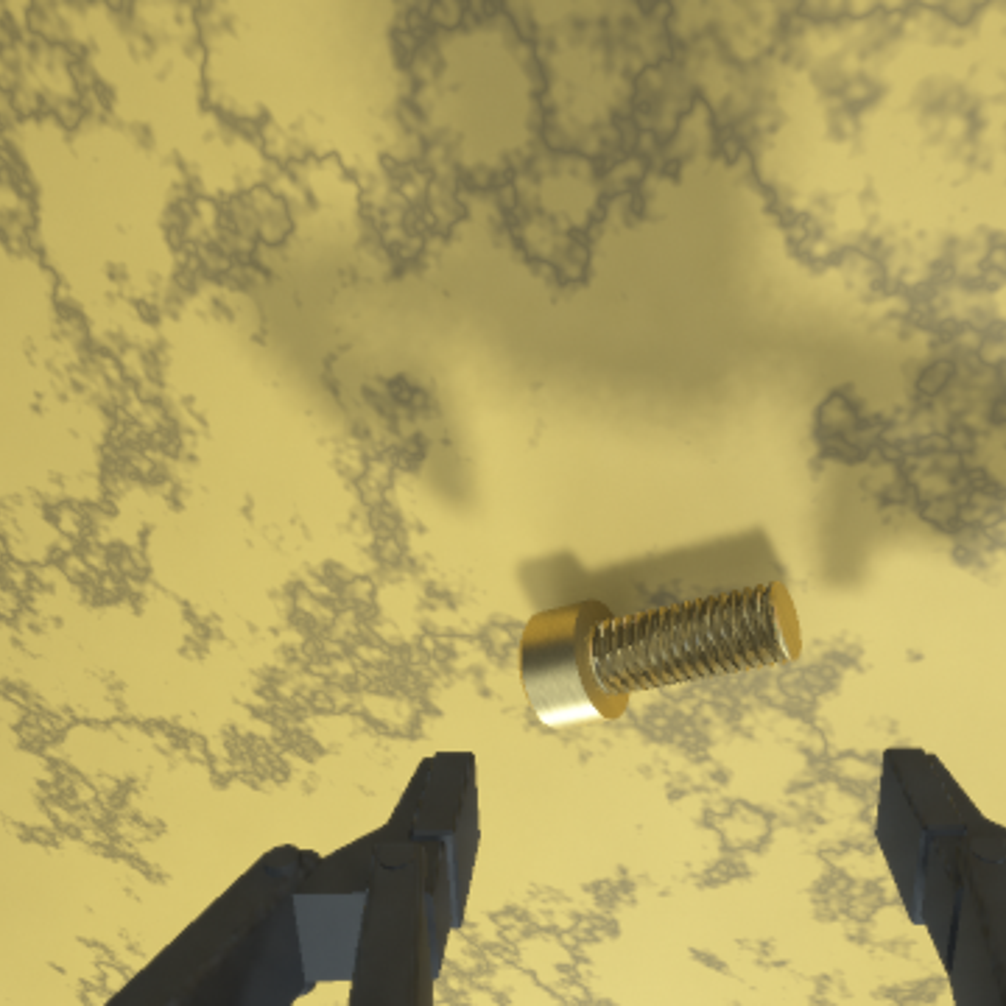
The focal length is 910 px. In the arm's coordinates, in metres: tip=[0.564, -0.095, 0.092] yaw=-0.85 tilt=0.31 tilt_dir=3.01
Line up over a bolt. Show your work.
Bolt: at (649, 649)
Where the gripper would land: (709, 663)
Error right in the image ≈ -0.011 m
Error up in the image ≈ 0.003 m
Image right, in the arm's axes = (cos(yaw), sin(yaw)) = (cos(-0.85), sin(-0.85)) = (0.660, -0.751)
Image up, in the arm's axes = (-sin(yaw), cos(yaw)) = (0.751, 0.660)
Move = error right * image right + error up * image up = -0.011 * (0.660, -0.751) + 0.003 * (0.751, 0.660) = (-0.005, 0.010) m
New position = tip + move = (0.564, -0.095) + (-0.005, 0.010) = (0.559, -0.085) m
Length of the move = sqrt((-0.005)^2 + 0.010^2) = 0.011 m
Already lined up (within 0.02 m)? 0.011 < 0.02, so yes
